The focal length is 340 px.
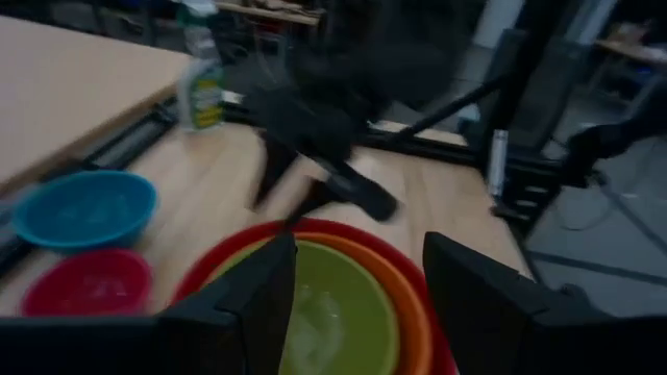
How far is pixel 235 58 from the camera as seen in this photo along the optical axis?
341.4cm

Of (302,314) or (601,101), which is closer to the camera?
(302,314)

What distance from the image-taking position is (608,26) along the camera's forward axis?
4.285 meters

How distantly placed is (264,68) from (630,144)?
315.2cm

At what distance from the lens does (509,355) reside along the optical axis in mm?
65

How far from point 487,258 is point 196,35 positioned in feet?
2.357

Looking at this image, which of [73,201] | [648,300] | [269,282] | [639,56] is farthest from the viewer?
[639,56]

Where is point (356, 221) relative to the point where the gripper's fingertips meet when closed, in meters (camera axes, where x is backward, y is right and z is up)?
(-0.483, 0.027, -0.035)

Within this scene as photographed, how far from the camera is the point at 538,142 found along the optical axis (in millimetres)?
1909

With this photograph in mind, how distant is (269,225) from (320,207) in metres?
0.126

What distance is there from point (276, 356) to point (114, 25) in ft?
13.163

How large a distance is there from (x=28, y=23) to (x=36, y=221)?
999mm

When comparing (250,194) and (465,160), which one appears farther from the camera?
(465,160)

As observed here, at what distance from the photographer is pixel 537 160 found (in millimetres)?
857

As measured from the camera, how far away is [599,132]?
0.741 metres

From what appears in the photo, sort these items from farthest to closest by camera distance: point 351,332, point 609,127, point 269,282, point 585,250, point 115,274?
point 585,250 > point 609,127 > point 115,274 > point 351,332 > point 269,282

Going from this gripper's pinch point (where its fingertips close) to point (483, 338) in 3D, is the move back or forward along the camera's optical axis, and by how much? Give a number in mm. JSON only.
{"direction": "back", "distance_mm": 36}

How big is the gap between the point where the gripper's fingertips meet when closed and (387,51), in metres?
0.148

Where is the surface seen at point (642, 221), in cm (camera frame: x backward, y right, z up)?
(-237.5, 218.3, -22.0)

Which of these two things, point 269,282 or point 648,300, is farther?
point 648,300

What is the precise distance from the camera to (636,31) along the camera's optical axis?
416.4 centimetres

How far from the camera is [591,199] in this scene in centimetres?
250.6

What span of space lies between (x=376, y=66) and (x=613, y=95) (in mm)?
5360

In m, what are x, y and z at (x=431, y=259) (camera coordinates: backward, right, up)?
(-0.099, 0.028, -0.020)

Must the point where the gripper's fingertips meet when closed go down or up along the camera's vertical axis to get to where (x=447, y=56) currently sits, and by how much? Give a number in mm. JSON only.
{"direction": "up", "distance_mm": 103}

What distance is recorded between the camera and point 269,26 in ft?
10.739

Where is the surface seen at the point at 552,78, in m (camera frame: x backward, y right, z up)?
(-1.792, 1.164, 0.600)
